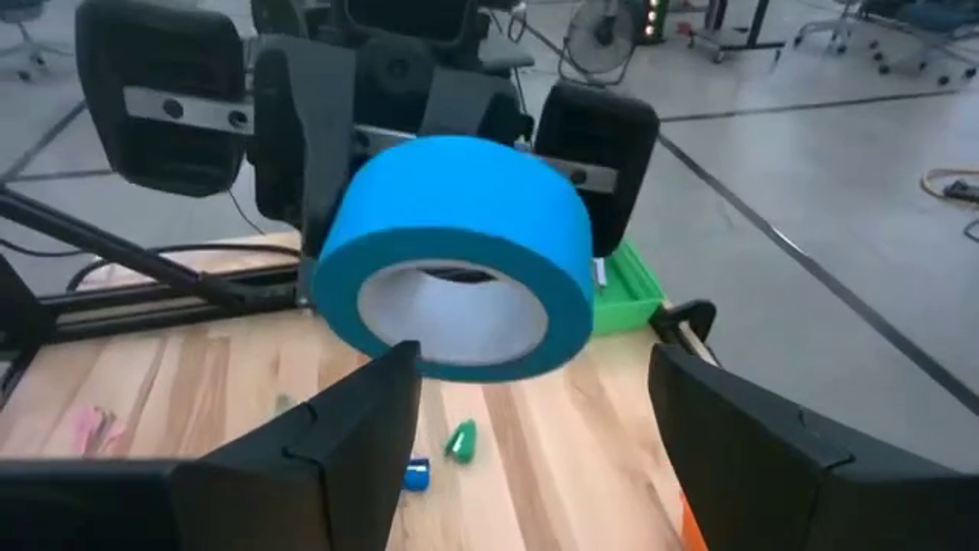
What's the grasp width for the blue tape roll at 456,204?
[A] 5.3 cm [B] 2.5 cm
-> [A]
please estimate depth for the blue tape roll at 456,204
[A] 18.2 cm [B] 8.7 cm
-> [B]
